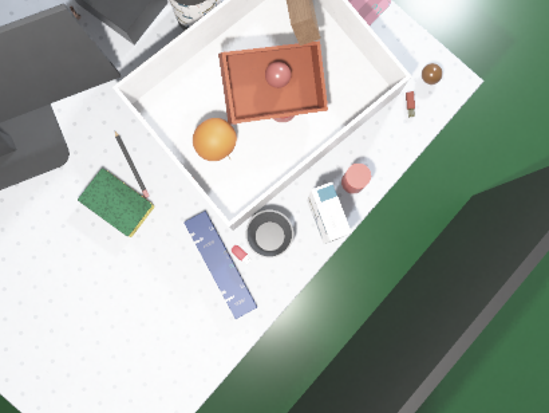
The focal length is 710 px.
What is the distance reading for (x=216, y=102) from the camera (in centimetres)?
131.2

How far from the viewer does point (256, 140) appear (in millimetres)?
1306

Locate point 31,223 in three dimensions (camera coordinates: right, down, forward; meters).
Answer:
(-0.430, 0.030, 1.300)

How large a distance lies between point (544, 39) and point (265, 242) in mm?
1264

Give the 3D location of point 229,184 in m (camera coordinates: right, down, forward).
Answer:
(-0.081, -0.040, 1.298)

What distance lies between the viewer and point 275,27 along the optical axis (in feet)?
4.345

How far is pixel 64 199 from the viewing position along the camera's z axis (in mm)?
1304

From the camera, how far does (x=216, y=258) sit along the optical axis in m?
1.258

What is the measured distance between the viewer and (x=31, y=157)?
51.20 inches

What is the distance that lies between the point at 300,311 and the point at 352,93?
858mm

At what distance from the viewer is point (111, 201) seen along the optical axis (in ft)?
4.160

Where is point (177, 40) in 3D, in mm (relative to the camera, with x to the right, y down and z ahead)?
(-161, -276, 1203)

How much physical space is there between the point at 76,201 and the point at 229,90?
35.1cm

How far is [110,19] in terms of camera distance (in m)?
1.258

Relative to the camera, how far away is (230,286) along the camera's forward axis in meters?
1.254
